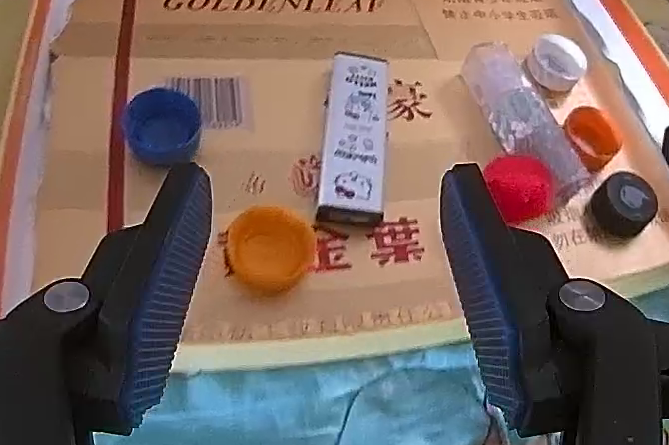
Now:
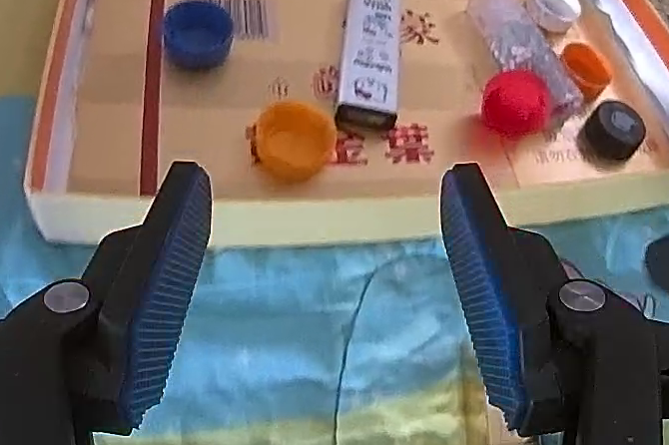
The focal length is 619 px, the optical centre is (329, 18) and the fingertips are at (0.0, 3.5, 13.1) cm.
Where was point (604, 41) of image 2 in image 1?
[612, 99]
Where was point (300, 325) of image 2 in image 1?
out of view
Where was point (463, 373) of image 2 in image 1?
out of view
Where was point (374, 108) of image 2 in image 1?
[358, 207]
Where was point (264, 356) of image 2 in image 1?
out of view
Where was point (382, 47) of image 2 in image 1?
[367, 133]
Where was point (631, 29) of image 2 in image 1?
[641, 80]
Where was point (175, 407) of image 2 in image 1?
out of view
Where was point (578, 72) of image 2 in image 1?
[585, 140]
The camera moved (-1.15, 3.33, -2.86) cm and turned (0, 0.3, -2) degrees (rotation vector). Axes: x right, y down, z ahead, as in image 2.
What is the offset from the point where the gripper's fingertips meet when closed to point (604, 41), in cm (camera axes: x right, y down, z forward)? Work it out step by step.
In image 1: (612, 99)
Lens distortion: significant, but it mostly cancels in the depth
With the camera's turn undone = (612, 99) rotated by (0, -0.3, 2) degrees = (605, 109)
Disparity in y = 109 − 41 = 68 px
Pixels from centre = 109 − 18 = 91 px
Depth = (focal length × move down − pixels from centre × move ahead) / disparity = (619 × 3.33 − 91 × (-2.86)) / 68 = (2061.27 − (-260.26)) / 68 = 2321.53 / 68 = 34.1 cm
Right of the camera ≈ 16.3 cm
Down from the camera ≈ 1.4 cm
From the fingertips = (right, down, depth) − fingertips = (16.3, 1.4, 34.1) − (0.0, 3.5, 13.1) = (16.3, -2.1, 21.0) cm
If I closed now, would that point be between the fingertips? no
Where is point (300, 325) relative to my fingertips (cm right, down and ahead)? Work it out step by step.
In image 1: out of view, so can't triangulate
Depth by eye ≈ 18.5 cm
Right of the camera ≈ -1.0 cm
Down from the camera ≈ 10.1 cm
From the fingertips = (right, down, depth) − fingertips = (-1.0, 10.1, 18.5) − (0.0, 3.5, 13.1) = (-1.0, 6.6, 5.4) cm
If I closed now, would that point be between the fingertips? no
